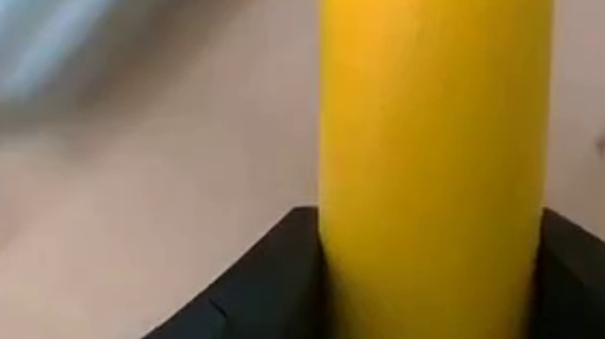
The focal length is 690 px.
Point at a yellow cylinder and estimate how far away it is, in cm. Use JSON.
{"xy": [437, 45], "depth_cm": 7.7}
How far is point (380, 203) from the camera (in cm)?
8.2
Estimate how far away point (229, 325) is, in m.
0.069
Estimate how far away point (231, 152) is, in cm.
19.2
